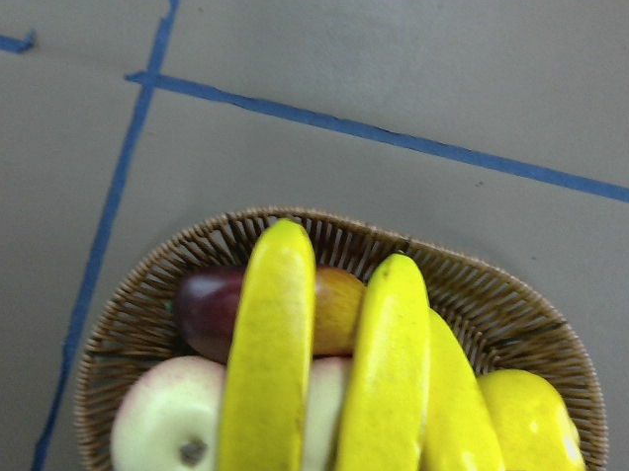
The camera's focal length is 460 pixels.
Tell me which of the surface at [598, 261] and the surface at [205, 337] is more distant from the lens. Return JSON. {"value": "surface at [598, 261]"}
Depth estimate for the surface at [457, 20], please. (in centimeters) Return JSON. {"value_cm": 32.8}
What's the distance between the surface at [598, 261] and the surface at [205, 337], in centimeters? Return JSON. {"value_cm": 27.2}
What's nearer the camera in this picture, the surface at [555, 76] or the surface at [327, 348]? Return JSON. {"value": "surface at [327, 348]"}
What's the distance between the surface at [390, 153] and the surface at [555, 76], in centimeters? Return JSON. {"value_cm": 13.3}
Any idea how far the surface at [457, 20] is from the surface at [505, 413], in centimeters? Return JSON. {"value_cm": 26.4}
